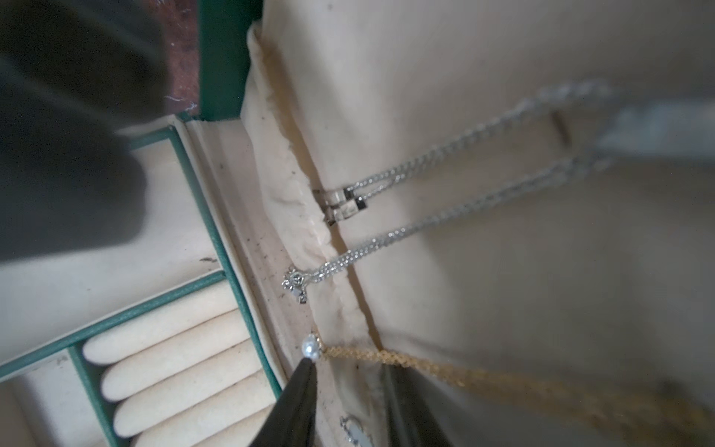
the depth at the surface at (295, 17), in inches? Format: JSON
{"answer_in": 2.8}
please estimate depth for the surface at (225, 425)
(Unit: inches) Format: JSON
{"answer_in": 5.5}
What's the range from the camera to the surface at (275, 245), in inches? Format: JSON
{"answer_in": 5.5}
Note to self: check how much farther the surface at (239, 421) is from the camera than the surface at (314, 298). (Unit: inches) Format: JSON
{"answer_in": 0.9}
